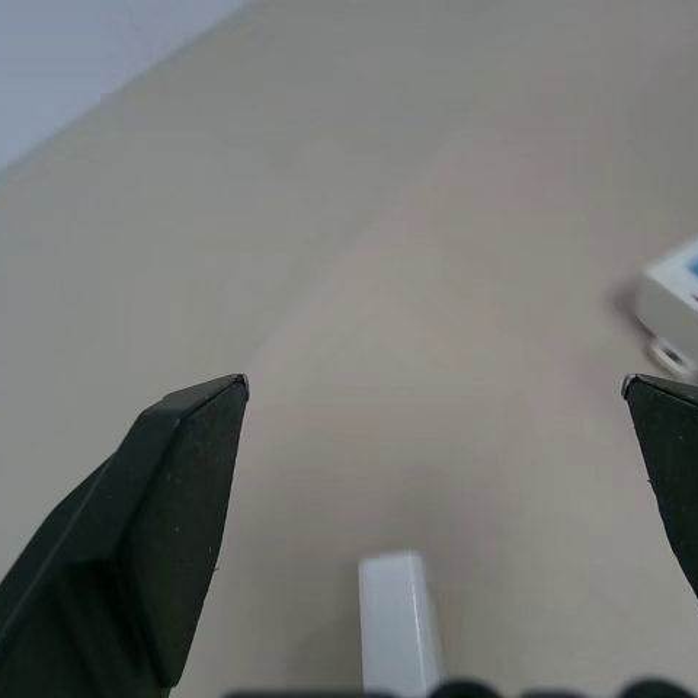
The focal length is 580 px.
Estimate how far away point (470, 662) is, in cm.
19.5
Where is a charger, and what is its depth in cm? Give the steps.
Pixel: (400, 618)
Endpoints: (361, 626), (435, 623)
Apparent size = √((435 − 361)² + (626 − 623)²) = 74 px
True size ≈ 2.5 cm
Depth = focal length × true size ÷ apparent size = 580 × 2.5 ÷ 74 = 19.6 cm
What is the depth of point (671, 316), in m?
0.254
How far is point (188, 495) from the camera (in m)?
0.073
